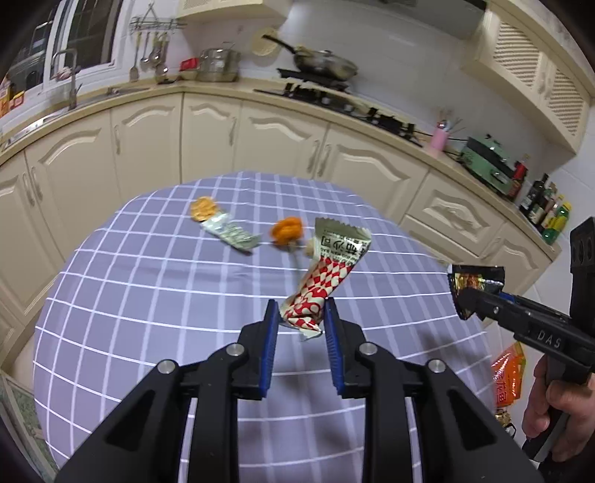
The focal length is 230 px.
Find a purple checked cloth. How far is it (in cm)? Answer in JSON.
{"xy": [151, 289], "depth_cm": 18.9}
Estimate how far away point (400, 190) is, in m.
0.790
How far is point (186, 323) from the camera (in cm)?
17.7
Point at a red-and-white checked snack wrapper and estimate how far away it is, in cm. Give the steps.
Position in the image: (339, 243)
Endpoints: (302, 333), (345, 224)
Size in the image = √((345 - 302)² + (333 - 224)²) = 117 px
Actual size ≈ 6.2 cm
Distance from the camera = focal length · actual size / size in the image = 230 · 6.2 / 117 = 12.2 cm
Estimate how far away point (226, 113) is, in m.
0.877
